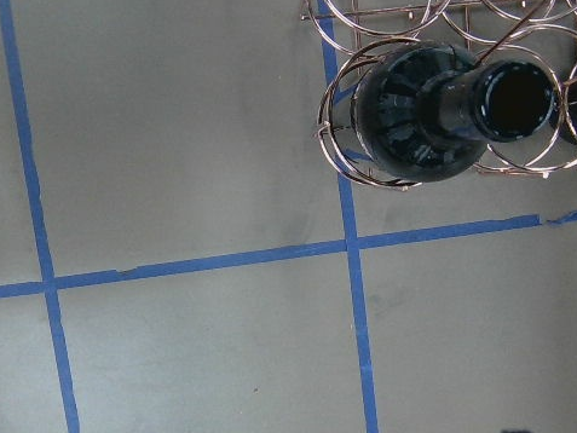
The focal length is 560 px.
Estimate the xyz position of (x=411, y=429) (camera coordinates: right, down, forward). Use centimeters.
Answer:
(10.3, 17.9, 46.2)

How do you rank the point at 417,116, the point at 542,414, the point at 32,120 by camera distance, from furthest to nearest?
the point at 542,414 > the point at 32,120 > the point at 417,116

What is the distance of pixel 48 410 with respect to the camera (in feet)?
1.484

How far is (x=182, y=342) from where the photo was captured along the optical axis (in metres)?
0.452

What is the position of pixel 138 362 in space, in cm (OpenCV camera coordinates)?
(-12.2, 11.9, 45.2)

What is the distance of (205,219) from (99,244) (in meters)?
0.086

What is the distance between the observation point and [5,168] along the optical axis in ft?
1.436

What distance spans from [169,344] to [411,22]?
0.319 metres

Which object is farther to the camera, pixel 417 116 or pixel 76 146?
pixel 76 146

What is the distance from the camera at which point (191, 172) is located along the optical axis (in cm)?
44.2

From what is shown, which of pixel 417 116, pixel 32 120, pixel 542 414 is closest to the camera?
pixel 417 116

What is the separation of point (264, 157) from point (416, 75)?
18.5 cm

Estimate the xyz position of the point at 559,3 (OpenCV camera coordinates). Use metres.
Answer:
(0.211, -0.166, 0.439)

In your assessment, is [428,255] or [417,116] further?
[428,255]

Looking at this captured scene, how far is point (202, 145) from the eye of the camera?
1.447 ft

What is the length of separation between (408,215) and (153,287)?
213 mm

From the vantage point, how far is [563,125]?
0.421 m

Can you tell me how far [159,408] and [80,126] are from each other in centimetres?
23.5

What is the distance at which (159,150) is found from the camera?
17.34 inches

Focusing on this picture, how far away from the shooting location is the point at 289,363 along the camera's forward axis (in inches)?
17.94

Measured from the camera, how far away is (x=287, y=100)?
1.445 ft

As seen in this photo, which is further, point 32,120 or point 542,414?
point 542,414

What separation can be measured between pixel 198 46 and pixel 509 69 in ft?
0.961
